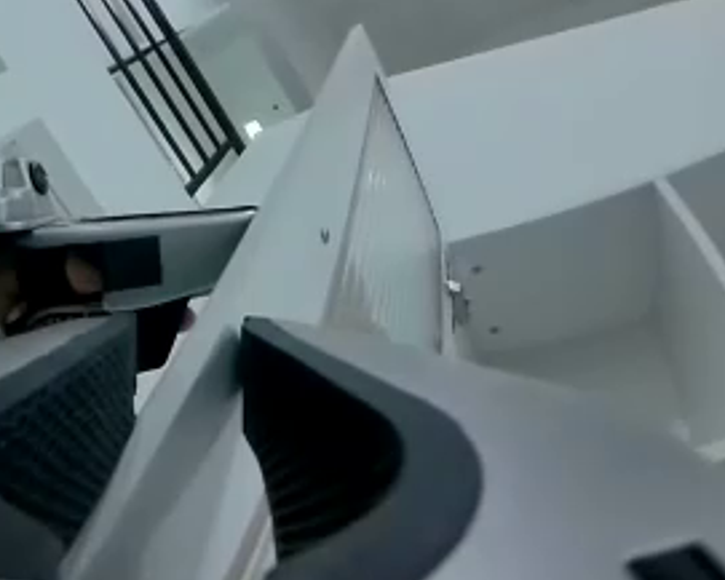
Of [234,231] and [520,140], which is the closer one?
[234,231]

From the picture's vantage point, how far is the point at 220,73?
394.9 cm

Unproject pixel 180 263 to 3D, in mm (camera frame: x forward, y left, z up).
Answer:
(152, 69, 7)

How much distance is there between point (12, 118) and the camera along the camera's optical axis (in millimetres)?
888

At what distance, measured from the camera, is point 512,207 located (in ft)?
3.23

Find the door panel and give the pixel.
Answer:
(351,209)

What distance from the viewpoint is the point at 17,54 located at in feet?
2.93

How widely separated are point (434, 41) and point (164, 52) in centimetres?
328.3

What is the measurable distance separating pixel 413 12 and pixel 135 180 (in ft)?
12.78

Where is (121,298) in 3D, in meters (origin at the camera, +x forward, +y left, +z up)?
(0.143, 0.090, -0.009)

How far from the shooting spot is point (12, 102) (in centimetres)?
88.0

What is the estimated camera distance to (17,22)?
34.40 inches

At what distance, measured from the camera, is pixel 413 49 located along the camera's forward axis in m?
4.25

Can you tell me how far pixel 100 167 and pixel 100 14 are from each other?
45.63 inches

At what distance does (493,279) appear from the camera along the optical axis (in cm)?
60.6

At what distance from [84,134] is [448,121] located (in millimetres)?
1354

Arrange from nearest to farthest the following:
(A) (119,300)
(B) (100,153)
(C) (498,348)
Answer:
(A) (119,300), (C) (498,348), (B) (100,153)

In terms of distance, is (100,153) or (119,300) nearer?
(119,300)
